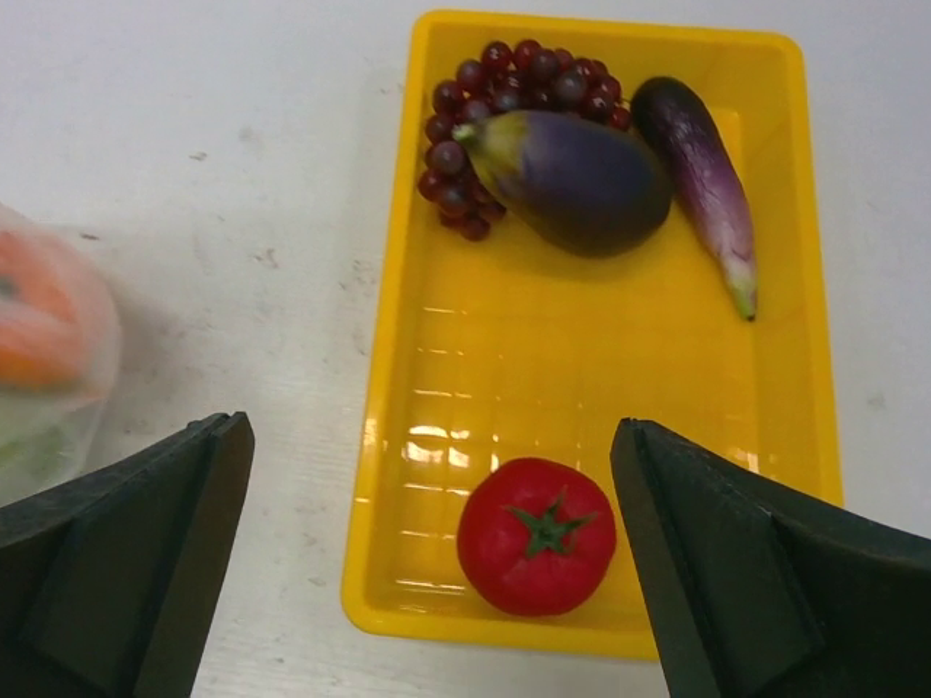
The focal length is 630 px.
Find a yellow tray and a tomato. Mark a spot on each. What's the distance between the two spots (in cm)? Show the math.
Yellow tray: at (601, 362), depth ≈ 39.8 cm
Tomato: at (538, 534), depth ≈ 30.4 cm
Gap in the image plane ≈ 9.7 cm
Depth gap = 39.8 − 30.4 = 9.4 cm
Straight-line distance = √(gap in the image plane² + depth gap²) = √(9.7² + 9.4²) = 13.5 cm
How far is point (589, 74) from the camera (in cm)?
39.4
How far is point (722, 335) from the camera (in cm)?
40.1
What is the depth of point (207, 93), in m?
0.46
